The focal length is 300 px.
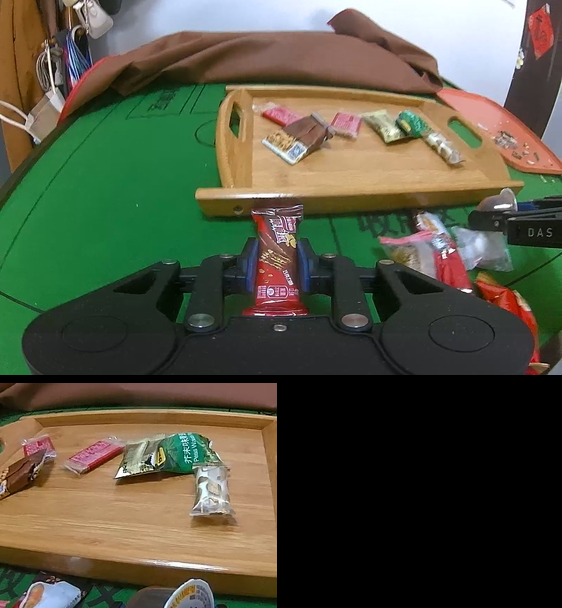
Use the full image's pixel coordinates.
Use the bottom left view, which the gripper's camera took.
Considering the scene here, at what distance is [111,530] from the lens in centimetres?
22.9

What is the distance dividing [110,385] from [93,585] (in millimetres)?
376

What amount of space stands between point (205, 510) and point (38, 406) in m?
0.441

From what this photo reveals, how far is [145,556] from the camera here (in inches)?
6.91

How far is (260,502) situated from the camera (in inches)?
9.34

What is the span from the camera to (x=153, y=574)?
177 millimetres

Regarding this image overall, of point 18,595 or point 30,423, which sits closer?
point 18,595

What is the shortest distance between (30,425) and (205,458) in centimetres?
26.7

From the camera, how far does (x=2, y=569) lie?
0.220m

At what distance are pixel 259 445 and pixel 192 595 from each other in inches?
9.87

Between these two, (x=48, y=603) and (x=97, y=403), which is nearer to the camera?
(x=48, y=603)

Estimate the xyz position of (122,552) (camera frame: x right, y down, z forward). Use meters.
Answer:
(-0.010, 0.033, 0.181)

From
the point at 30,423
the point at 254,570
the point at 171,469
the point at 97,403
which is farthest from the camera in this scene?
the point at 97,403

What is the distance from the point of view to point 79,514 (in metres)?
0.250

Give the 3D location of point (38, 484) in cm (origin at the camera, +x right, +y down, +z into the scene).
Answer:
(-9.9, -1.2, 29.8)

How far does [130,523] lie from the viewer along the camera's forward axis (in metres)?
0.232

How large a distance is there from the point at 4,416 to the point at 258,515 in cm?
52.9

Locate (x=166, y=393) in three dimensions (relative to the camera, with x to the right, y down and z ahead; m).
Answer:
(0.040, -0.161, 0.468)

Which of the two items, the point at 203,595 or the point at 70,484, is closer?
the point at 203,595

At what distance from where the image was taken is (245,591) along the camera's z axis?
16.7 centimetres

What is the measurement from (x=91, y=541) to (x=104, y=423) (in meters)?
0.227

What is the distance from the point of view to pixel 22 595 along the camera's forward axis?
18.4 cm

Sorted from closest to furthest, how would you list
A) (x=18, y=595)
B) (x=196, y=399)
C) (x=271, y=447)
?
(x=18, y=595) < (x=271, y=447) < (x=196, y=399)
